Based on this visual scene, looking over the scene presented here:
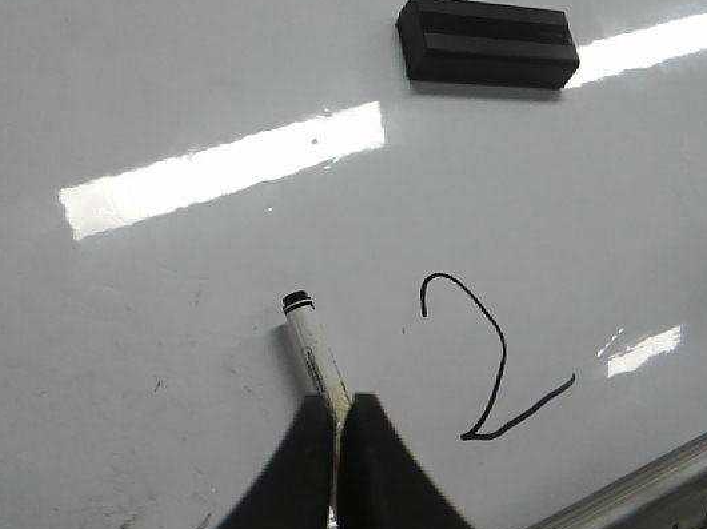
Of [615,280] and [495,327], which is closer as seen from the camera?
[495,327]

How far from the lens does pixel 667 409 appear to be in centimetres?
38.7

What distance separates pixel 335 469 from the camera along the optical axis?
9.8 cm

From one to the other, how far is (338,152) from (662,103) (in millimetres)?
259

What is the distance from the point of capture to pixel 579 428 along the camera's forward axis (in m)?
0.364

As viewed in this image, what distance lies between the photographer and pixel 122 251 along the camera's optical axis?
328mm

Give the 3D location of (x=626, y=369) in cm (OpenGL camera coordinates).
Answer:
(15.7, -6.1, -38.6)

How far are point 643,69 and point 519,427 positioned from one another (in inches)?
11.85

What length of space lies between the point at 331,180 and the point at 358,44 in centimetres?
10.7

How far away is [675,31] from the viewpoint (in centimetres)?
52.7

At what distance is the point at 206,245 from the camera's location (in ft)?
1.121

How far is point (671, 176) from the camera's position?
0.458 meters

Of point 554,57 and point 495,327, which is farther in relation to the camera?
point 554,57

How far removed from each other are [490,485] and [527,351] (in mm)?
78

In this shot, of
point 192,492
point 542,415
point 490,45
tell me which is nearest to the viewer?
point 192,492

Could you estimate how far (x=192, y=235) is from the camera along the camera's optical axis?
34.2cm

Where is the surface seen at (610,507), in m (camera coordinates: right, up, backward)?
(0.135, -0.128, -0.355)

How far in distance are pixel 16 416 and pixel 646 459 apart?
32.2 cm

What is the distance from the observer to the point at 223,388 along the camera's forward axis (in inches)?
12.43

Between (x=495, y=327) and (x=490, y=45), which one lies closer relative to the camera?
(x=495, y=327)

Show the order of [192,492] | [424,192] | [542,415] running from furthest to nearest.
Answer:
[424,192]
[542,415]
[192,492]

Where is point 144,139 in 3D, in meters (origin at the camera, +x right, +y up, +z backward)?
(-0.114, 0.068, -0.356)

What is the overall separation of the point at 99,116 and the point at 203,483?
0.654 feet
